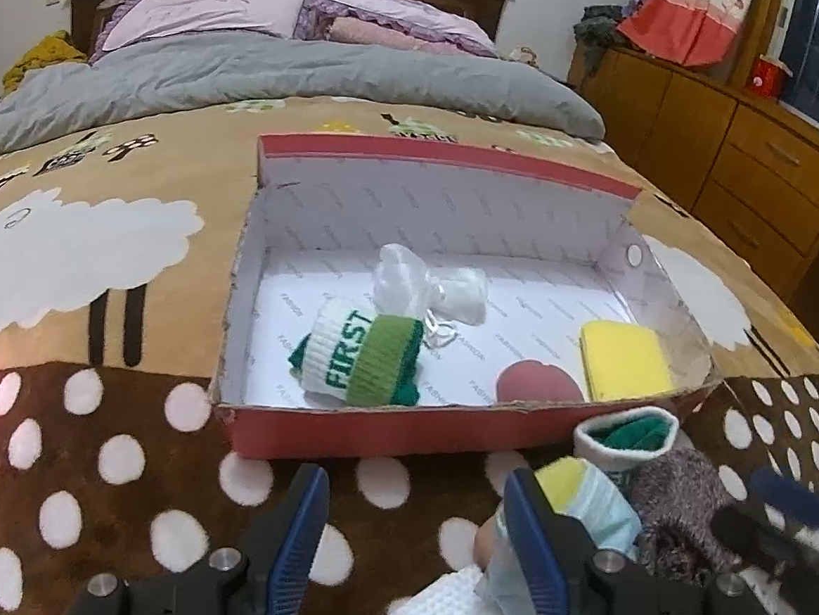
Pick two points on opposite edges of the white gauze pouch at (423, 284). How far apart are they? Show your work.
Actual span ≈ 7.2 cm
Edge pixels: (373, 276), (487, 295)
Span in pixels = √((487 − 373)² + (295 − 276)²) = 116 px
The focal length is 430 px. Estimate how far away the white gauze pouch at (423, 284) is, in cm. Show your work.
Distance from the camera = focal length × actual span / span in pixels = 430 × 7.2 / 116 = 26.7 cm
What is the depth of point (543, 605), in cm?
7.5
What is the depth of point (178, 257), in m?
0.28
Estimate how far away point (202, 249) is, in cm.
29.7
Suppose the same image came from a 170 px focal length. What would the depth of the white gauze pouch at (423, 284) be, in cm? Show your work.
Distance from the camera = focal length × actual span / span in pixels = 170 × 7.2 / 116 = 10.6 cm
